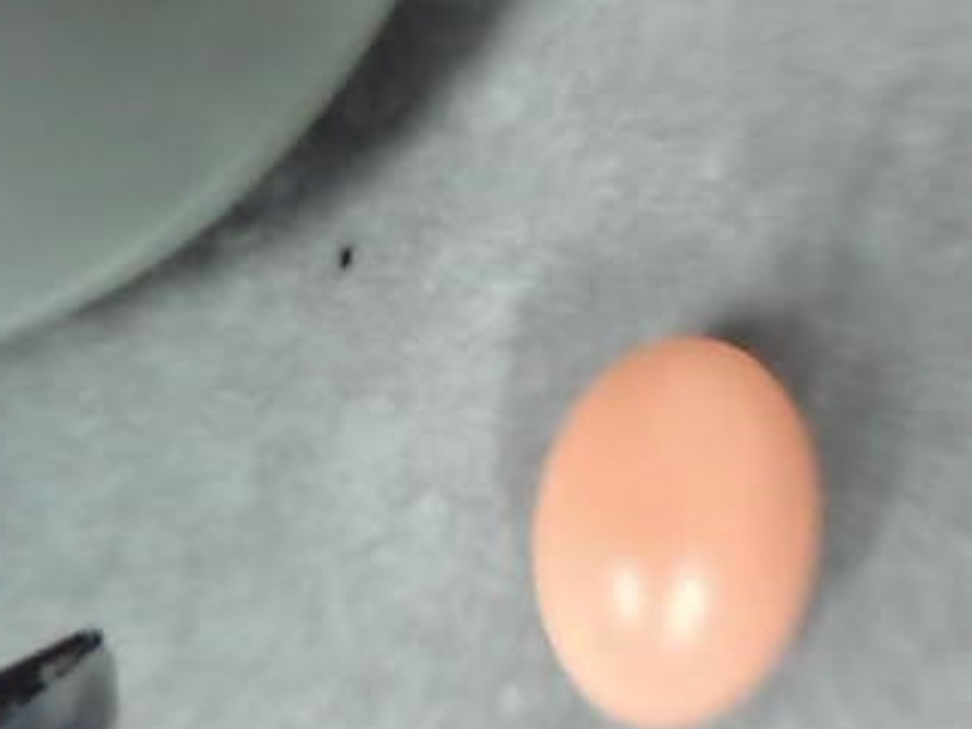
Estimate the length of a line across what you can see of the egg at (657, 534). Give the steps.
Physical size: about 4.3 cm
Opposite edges: (533, 534), (818, 534)
Apparent size = 818 - 533 = 285 px
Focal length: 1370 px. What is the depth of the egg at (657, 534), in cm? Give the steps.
Depth = focal length * physical size / apparent size = 1370 * 4.3 / 285 = 20.7 cm
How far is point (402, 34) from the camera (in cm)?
25.3
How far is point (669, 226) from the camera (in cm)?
23.9
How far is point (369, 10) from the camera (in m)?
0.22
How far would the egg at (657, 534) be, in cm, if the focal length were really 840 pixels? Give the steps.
Depth = focal length * physical size / apparent size = 840 * 4.3 / 285 = 12.7 cm
